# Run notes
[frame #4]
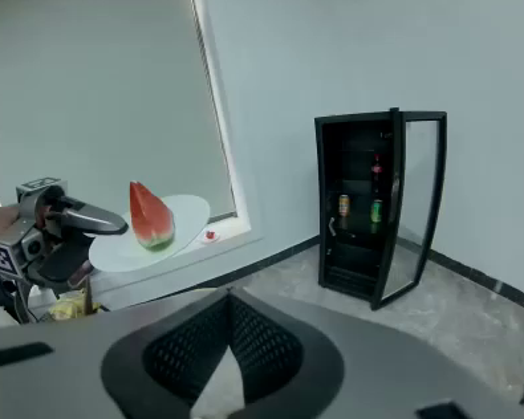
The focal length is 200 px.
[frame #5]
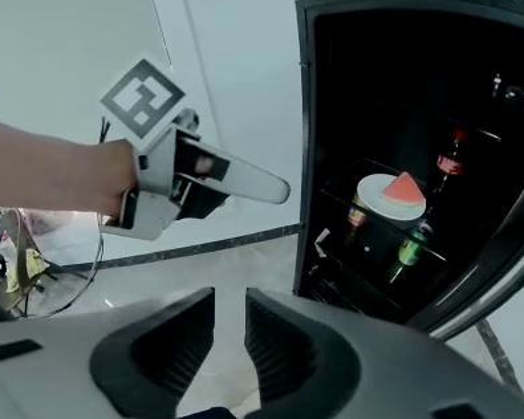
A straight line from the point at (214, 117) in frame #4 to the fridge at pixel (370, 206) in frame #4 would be 1.11 metres long.
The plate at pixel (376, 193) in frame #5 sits 0.43 metres from the camera.
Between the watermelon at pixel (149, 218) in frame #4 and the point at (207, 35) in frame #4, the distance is 1.30 metres.
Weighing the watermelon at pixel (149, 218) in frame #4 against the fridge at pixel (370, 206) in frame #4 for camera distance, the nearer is the watermelon.
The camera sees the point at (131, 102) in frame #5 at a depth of 0.12 metres.
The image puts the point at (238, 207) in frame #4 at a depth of 1.47 metres.
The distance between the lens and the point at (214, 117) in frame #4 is 1.19 metres.
